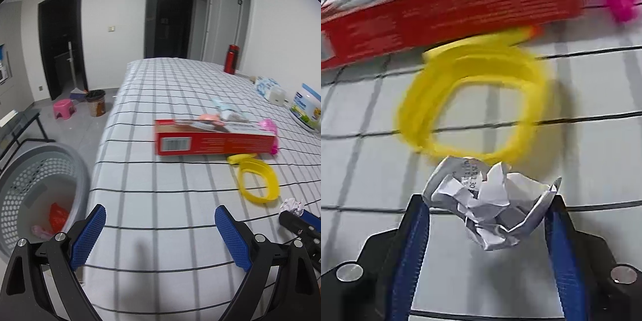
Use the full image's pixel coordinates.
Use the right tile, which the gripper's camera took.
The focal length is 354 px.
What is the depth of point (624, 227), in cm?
13.1
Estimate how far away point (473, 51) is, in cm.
19.6
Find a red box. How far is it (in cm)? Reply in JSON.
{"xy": [438, 16], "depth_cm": 20.2}
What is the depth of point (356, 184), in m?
0.177
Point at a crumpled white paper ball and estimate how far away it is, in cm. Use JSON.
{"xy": [497, 207], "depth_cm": 10.6}
